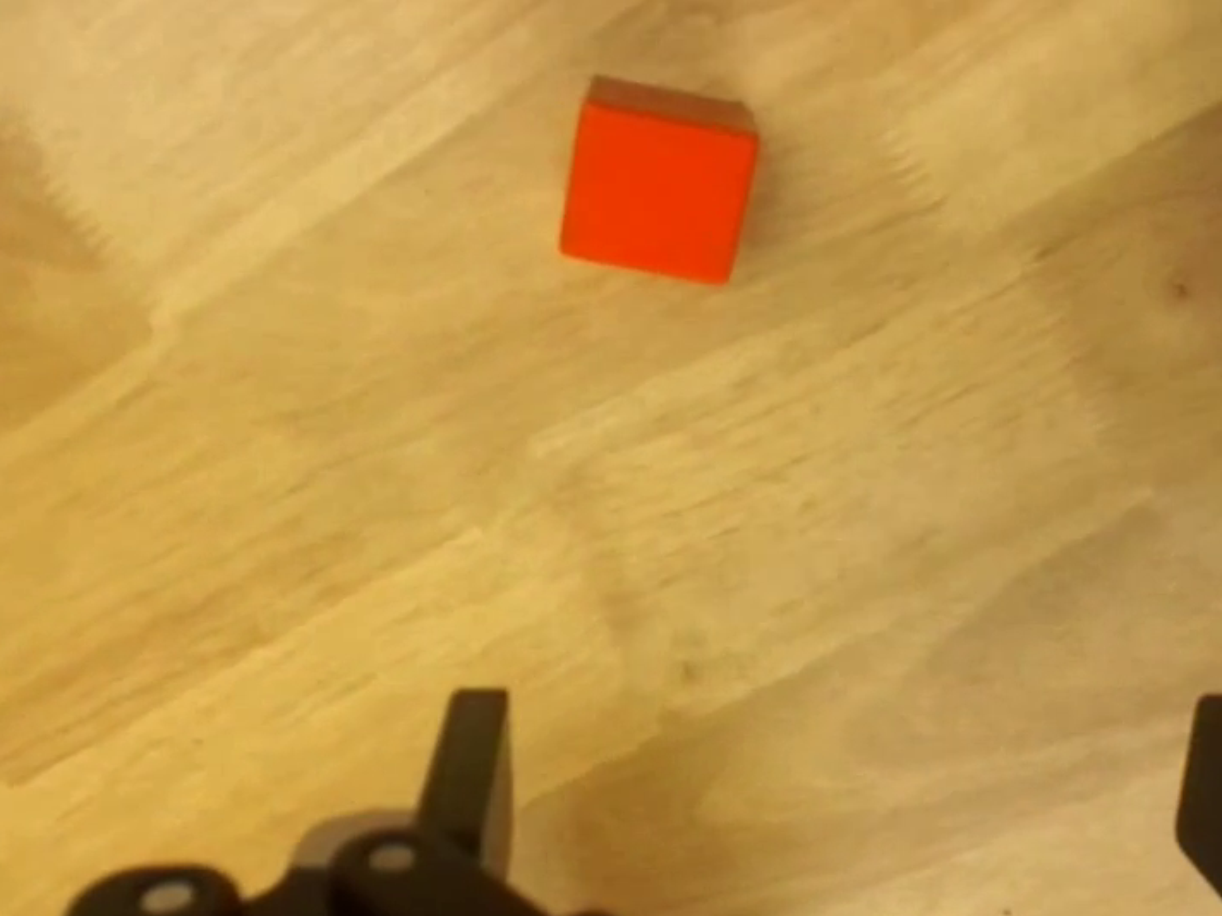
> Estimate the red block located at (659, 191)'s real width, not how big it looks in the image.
3.4 cm
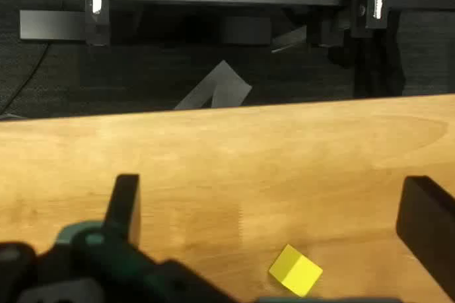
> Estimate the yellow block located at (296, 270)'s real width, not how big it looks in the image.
4.3 cm
